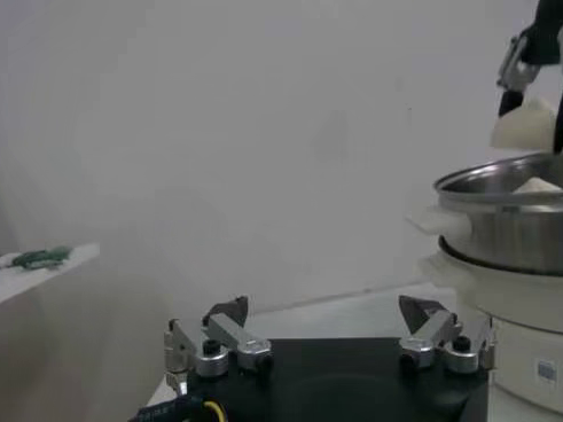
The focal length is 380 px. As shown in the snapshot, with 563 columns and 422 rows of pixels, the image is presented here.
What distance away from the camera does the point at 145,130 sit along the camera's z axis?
729 mm

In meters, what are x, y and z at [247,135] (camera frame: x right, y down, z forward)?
(-0.063, -0.140, 0.709)

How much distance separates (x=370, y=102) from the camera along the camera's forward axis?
674 millimetres

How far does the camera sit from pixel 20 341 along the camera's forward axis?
0.837 m

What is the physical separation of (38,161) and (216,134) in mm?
360

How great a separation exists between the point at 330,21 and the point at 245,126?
23.9 centimetres

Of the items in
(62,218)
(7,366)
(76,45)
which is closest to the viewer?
(76,45)

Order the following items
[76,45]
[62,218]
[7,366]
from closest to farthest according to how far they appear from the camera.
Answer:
[76,45]
[62,218]
[7,366]

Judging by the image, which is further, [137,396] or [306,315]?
[137,396]

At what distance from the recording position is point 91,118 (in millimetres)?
738

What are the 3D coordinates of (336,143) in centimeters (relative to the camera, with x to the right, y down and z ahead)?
(10.2, -12.4, 69.3)

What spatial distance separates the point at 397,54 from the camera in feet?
2.153

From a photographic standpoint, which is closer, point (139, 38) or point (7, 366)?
point (139, 38)

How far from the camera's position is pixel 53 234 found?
0.787 m

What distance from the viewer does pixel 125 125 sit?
0.732 meters

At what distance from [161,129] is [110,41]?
0.179m

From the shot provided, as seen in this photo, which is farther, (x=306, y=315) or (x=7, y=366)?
(x=7, y=366)

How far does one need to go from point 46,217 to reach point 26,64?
291 mm

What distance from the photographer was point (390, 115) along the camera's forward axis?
67.4 cm

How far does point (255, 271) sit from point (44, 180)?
454mm

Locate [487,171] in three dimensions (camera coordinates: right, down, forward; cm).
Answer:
(28.9, -5.5, 50.9)

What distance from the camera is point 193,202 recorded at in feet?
2.433

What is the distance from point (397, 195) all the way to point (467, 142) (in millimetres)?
157
